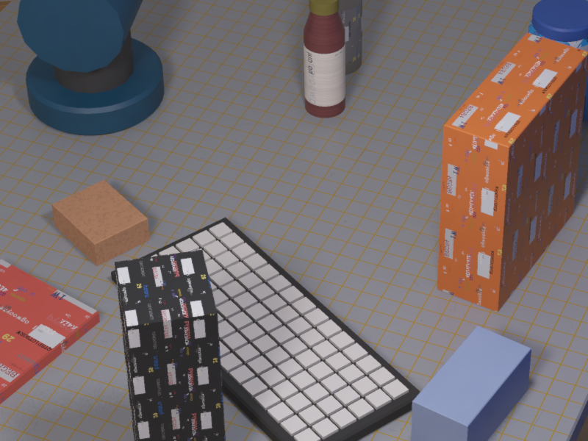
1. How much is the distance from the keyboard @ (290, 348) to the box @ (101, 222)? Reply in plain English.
0.8 feet
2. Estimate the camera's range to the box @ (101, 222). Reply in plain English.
The camera is 5.8 feet from the box @ (101, 222).
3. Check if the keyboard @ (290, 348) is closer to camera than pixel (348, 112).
yep
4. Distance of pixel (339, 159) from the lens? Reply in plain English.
Roughly 6.2 feet.
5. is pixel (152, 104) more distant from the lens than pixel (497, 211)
yep
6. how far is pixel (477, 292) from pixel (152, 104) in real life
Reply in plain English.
It's about 1.4 feet.
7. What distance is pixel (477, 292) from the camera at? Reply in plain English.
Pixel (477, 292) sits about 5.6 feet away.
